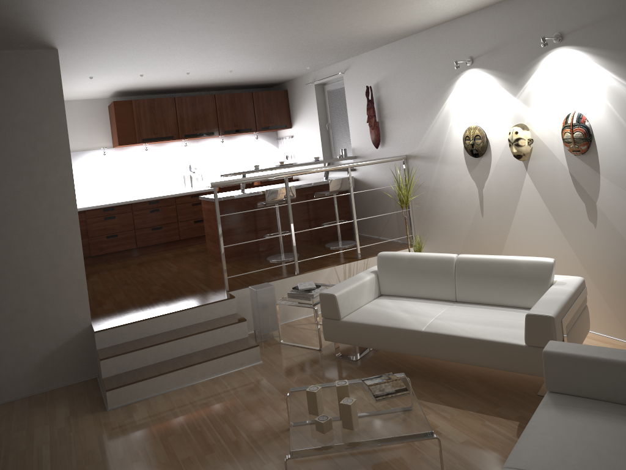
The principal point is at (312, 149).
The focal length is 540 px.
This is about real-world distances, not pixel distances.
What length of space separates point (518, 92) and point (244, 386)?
331 centimetres

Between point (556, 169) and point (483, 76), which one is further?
point (483, 76)

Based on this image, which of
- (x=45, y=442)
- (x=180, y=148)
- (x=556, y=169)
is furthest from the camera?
(x=180, y=148)

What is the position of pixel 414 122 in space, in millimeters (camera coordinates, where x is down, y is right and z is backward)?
(-303, 1128, -5969)

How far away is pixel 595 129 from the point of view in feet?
13.3

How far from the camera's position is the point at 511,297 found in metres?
3.93

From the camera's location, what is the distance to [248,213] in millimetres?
6601

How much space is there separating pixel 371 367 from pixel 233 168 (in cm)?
534

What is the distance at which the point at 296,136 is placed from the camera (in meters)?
8.69

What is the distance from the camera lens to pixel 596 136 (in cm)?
405

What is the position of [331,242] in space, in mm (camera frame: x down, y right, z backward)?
(1195, 231, -6858)

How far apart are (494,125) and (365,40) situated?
1718 mm

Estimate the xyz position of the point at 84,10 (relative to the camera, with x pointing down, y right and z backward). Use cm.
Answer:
(-91, -150, -352)

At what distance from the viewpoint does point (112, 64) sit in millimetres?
5496

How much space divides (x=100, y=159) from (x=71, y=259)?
3763 mm

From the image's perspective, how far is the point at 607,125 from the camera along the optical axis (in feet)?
13.0

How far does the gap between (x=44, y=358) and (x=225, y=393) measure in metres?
1.61

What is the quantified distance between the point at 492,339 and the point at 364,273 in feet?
4.71

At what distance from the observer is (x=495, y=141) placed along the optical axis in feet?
16.2

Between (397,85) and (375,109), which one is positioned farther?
(375,109)

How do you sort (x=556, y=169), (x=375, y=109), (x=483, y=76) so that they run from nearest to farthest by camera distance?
(x=556, y=169) → (x=483, y=76) → (x=375, y=109)

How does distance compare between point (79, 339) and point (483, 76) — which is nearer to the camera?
point (79, 339)

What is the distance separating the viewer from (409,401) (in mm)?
3031
